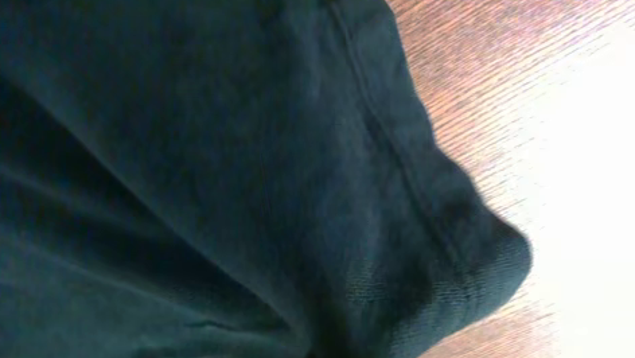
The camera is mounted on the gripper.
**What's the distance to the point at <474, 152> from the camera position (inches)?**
7.9

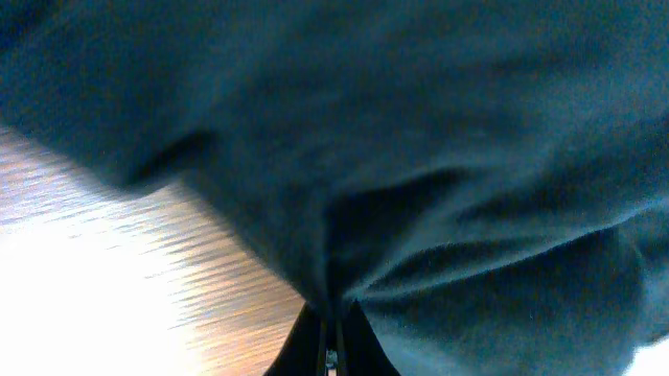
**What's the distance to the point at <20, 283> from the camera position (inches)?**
3.0

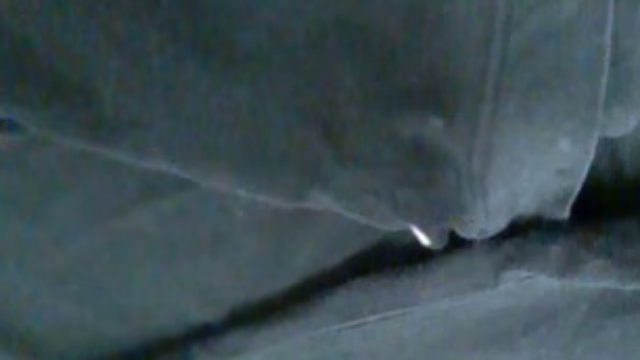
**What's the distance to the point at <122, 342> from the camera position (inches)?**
10.0

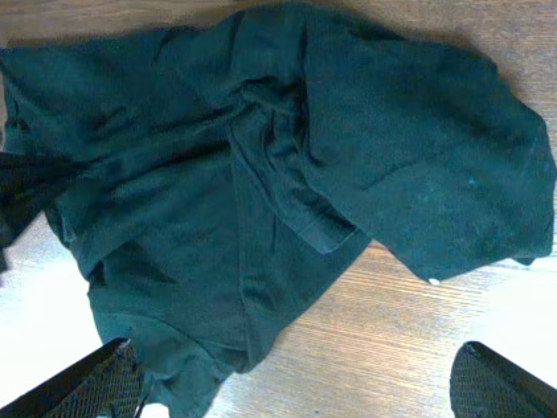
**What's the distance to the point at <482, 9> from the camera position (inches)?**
9.3

